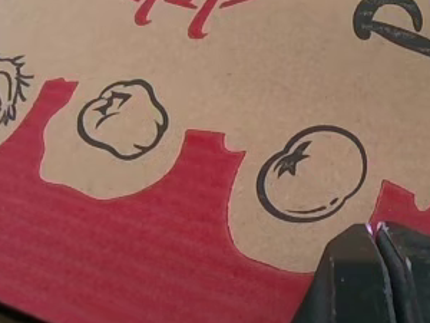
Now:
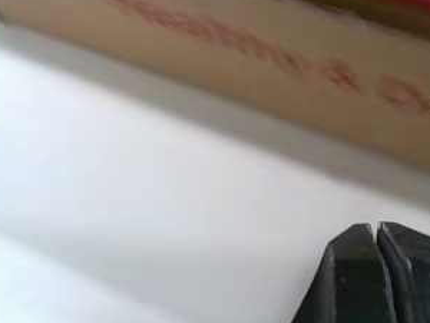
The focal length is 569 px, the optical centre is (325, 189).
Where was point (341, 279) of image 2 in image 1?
on the gripper
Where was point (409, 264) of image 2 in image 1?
on the gripper
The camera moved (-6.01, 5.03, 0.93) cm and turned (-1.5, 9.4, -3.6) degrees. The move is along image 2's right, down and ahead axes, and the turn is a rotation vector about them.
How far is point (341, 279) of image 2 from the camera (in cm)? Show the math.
Same point in image 1: it moves with the camera, so can't triangulate
Depth ~ 7.4 cm
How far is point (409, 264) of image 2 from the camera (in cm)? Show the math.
Same point in image 1: it moves with the camera, so can't triangulate
Depth ~ 7.8 cm
